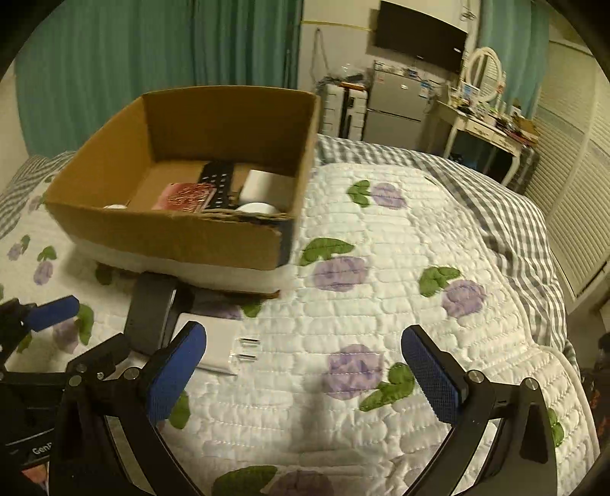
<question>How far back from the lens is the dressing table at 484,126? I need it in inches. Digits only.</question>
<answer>43.6</answer>
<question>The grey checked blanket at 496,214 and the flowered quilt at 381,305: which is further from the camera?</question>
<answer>grey checked blanket</answer>
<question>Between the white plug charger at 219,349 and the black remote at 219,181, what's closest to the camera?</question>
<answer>white plug charger</answer>
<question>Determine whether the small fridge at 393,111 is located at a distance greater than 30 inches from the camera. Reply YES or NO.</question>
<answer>YES.</answer>
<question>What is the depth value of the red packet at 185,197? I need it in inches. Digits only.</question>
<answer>8.6</answer>
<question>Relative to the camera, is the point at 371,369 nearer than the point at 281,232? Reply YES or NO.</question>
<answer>NO.</answer>
